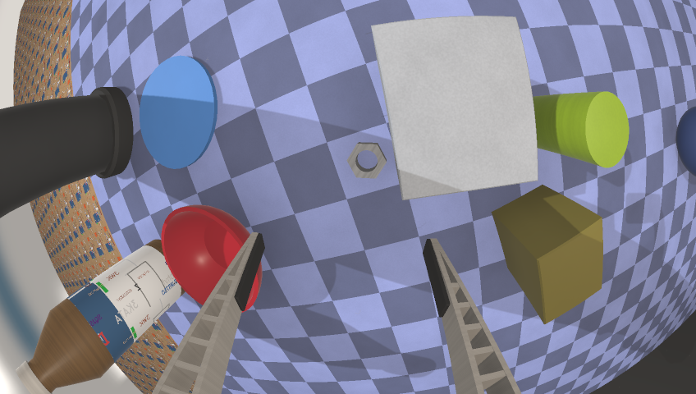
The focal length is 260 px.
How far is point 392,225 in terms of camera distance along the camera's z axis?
16.2 centimetres

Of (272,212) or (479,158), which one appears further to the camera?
(272,212)

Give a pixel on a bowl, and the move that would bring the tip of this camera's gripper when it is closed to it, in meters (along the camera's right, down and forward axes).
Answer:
[203,249], offset (-0.116, 0.022, 0.077)

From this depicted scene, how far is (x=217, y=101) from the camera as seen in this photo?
15.4cm

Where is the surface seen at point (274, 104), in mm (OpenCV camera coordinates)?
(-46, -57, 150)

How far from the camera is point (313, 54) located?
138 mm

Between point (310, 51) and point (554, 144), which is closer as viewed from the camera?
point (554, 144)

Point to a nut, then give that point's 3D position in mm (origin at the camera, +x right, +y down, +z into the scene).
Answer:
(361,170), at (8, -15, 145)

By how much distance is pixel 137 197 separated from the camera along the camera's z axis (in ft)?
0.629

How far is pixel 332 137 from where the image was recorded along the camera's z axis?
0.151 m

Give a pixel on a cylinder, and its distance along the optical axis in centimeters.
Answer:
(583, 126), 6.5 centimeters

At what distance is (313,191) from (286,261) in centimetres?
5.9

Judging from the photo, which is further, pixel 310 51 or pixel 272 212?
pixel 272 212

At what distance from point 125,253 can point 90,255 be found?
222.9cm

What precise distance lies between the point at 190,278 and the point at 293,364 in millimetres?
135

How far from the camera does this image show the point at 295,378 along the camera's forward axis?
23.1 cm

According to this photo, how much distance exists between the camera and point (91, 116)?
0.129 m

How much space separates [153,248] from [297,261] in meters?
0.140

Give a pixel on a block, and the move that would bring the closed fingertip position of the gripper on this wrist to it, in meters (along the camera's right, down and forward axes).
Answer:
(457,103), offset (0.037, -0.050, -0.034)

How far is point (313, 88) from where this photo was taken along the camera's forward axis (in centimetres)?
14.4

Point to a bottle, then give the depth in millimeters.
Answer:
[104,319], 108 millimeters

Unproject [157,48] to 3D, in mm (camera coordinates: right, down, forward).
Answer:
(-157, -122, 147)

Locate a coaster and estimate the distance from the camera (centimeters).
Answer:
(178, 112), 15.6 centimeters
